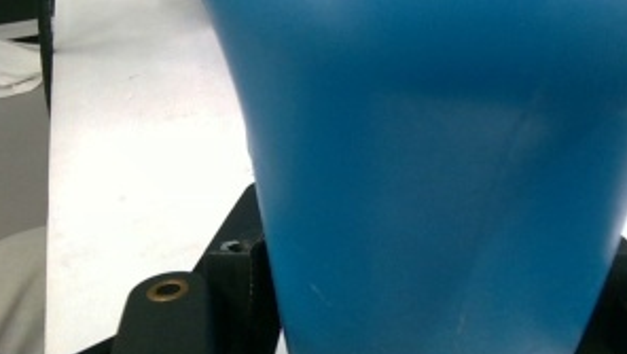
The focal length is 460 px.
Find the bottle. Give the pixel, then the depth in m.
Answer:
[481, 140], 0.042 m

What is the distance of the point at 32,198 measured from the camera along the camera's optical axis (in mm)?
1310

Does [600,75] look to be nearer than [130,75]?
Yes

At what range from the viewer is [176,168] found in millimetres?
297

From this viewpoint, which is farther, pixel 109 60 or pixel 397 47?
pixel 109 60

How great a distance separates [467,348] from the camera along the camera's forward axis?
2.48 inches

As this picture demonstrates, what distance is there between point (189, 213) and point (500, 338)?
226 millimetres

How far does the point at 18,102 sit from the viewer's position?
5.569 ft

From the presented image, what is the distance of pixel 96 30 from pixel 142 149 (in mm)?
214

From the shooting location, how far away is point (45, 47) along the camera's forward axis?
43.5cm

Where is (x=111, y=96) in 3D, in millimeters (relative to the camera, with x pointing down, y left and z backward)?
(-61, 153, -367)

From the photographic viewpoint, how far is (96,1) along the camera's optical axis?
0.52 m

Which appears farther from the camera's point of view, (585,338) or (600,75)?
(585,338)

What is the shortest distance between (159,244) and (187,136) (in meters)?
0.09

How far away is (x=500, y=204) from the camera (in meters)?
0.05

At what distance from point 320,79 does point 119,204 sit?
10.28 inches

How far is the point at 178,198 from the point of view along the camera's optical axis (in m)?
0.28

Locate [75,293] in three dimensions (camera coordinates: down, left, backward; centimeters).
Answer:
(5.7, 11.5, -23.4)
